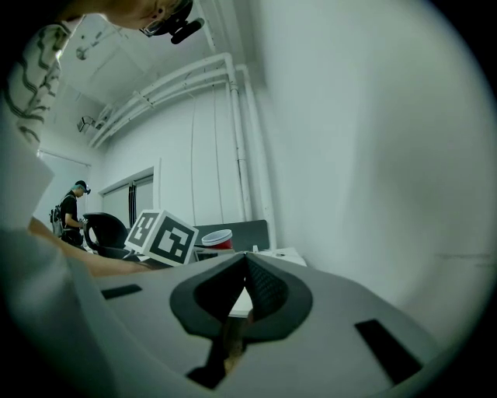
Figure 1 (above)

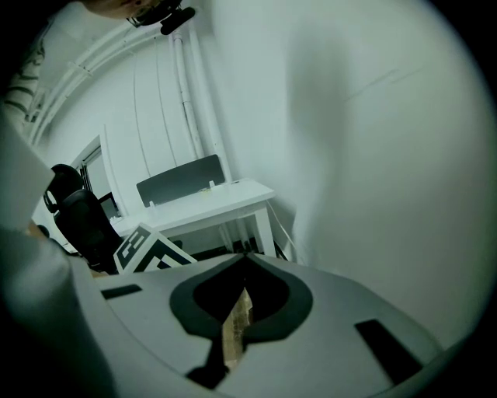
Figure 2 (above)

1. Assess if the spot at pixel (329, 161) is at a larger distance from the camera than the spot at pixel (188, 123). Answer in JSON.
{"answer": false}
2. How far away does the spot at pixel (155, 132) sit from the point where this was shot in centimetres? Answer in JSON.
{"answer_cm": 86.5}
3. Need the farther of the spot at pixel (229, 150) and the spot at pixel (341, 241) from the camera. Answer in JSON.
{"answer": "spot at pixel (229, 150)"}
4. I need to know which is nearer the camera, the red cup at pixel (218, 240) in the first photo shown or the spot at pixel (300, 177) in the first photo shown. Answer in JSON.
{"answer": "red cup at pixel (218, 240) in the first photo shown"}
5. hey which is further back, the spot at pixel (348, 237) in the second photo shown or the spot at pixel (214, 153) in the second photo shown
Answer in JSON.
{"answer": "spot at pixel (214, 153) in the second photo shown"}
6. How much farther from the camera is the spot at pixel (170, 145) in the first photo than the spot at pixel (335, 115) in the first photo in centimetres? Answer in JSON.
{"answer_cm": 94.5}
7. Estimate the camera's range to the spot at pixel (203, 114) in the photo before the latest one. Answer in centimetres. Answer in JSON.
{"answer_cm": 125.4}
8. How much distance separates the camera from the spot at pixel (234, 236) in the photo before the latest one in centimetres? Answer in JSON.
{"answer_cm": 92.5}
